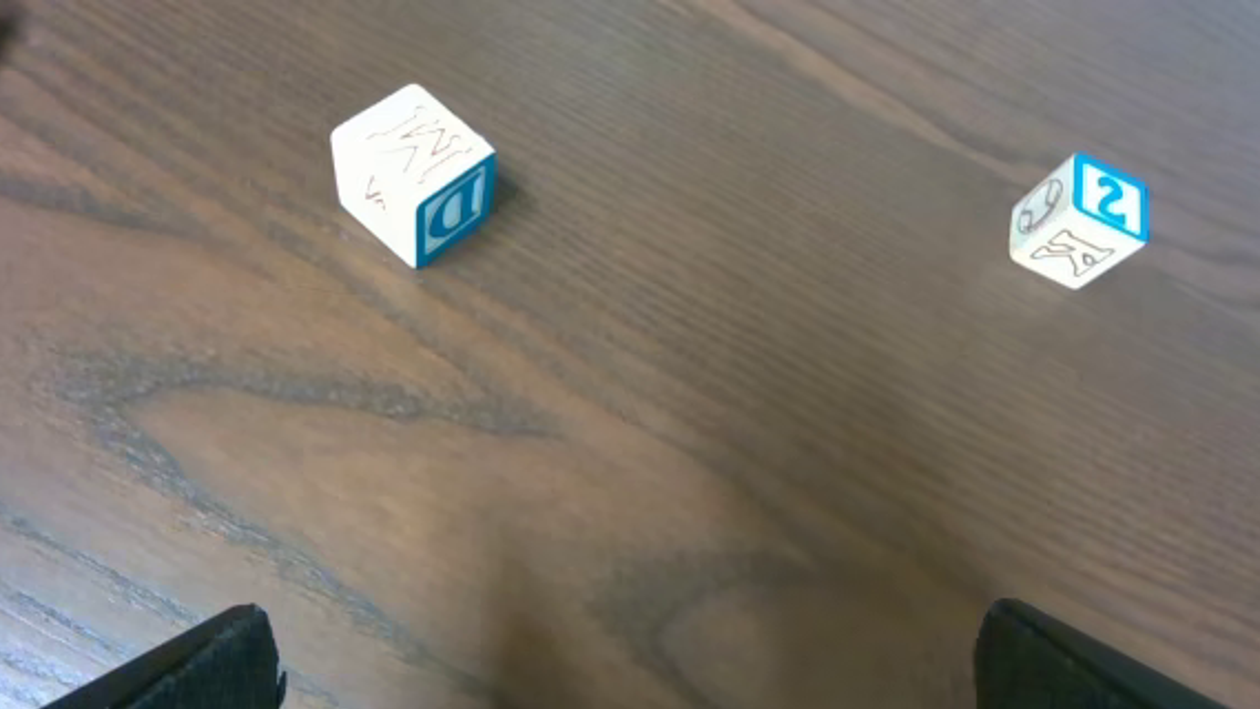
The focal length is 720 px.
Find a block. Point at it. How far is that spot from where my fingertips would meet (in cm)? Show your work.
Where the fingertips would meet: pixel (614, 659), depth ≈ 9.5 cm
Block: pixel (1081, 218), depth ≈ 23.8 cm
Forward = object depth - fingertip depth = 23.8 - 9.5 = 14.3 cm
Right of the fingertips ≈ 15.6 cm
Down from the fingertips ≈ -9.4 cm
Distance = sqrt(forward^2 + right^2 + down^2) = sqrt(14.3^2 + 15.6^2 + (-9.4)^2) = 23.2 cm
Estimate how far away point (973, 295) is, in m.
0.25
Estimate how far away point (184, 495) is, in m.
0.16
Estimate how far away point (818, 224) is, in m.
0.25
